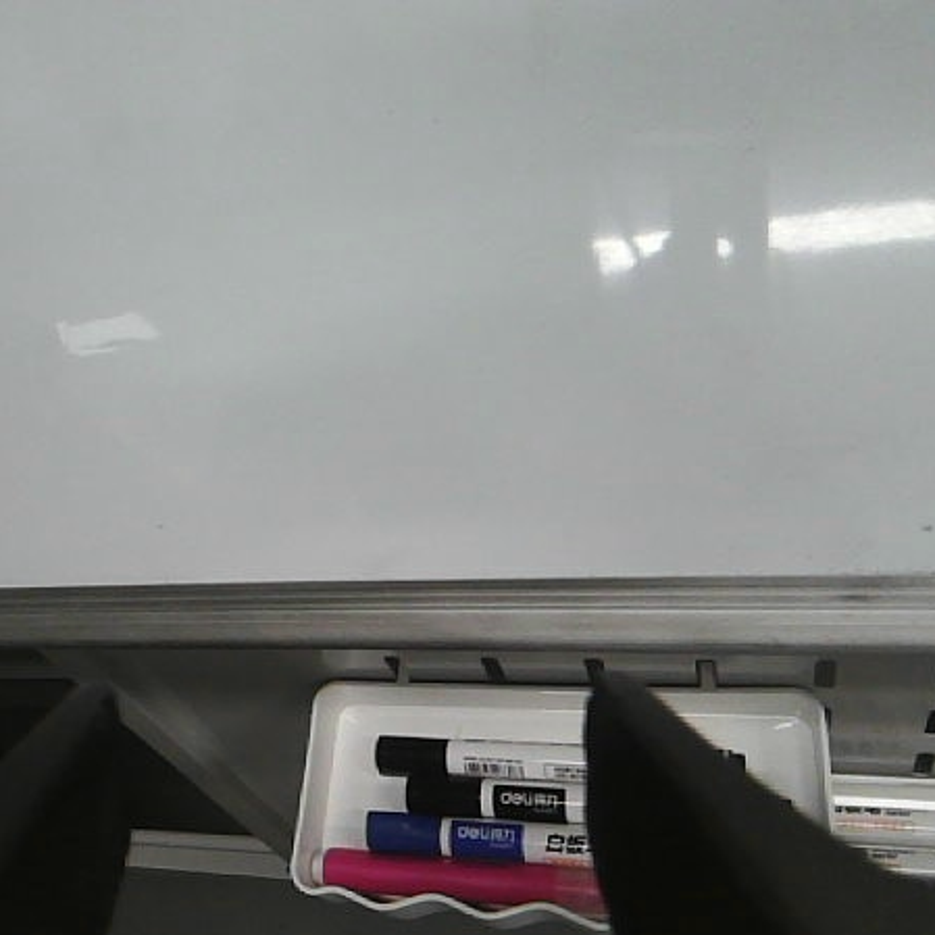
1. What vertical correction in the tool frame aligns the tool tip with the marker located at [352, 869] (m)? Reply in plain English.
0.221 meters down in the wrist view.
